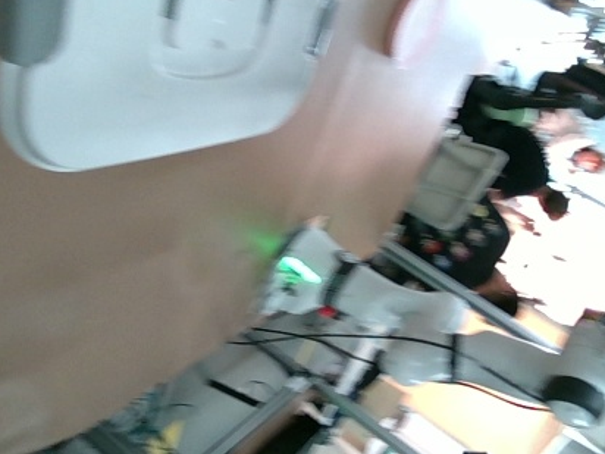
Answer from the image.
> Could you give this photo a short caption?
Robot arm beside a brown tabletop
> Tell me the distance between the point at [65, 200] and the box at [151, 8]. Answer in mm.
around 319 mm
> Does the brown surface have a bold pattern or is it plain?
Plain, with no bold pattern
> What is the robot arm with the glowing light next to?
It is next to a large, plain brown surface that looks like a tabletop.
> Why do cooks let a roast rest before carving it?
Resting helps the meat hold on to its juices when it is sliced.
